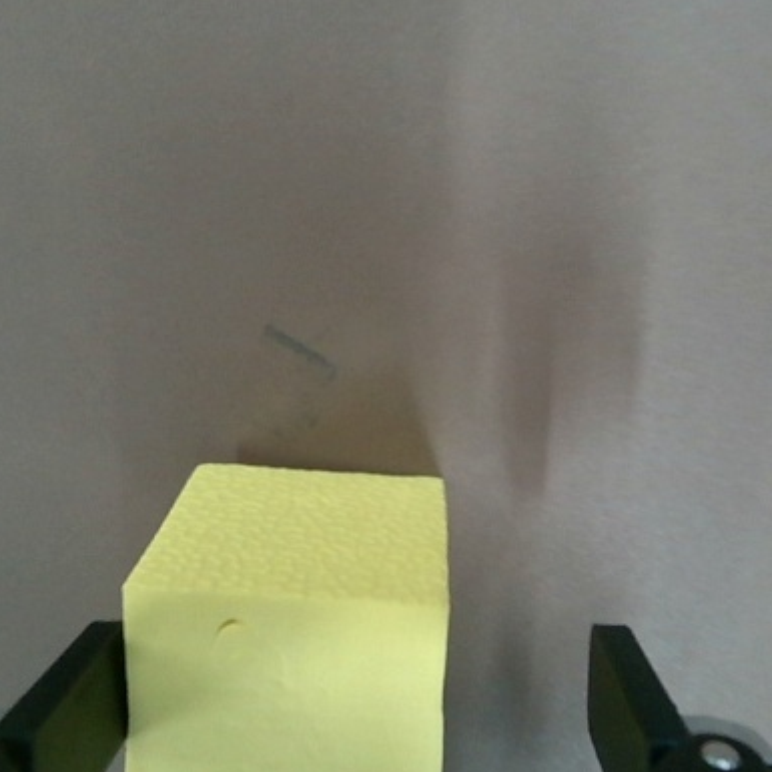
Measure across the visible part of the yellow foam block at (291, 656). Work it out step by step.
Actual span ≈ 5.6 cm
Opposite edges: (127, 656), (444, 656)
Apparent span = 444 - 127 = 317 px
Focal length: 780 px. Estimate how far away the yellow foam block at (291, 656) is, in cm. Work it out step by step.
Depth = focal length × actual span / apparent span = 780 × 5.6 / 317 = 13.8 cm
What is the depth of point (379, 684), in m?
0.135
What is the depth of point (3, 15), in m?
0.174
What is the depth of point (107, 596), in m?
0.208
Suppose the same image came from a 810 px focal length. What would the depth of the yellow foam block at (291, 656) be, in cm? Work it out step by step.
Depth = focal length × actual span / apparent span = 810 × 5.6 / 317 = 14.3 cm
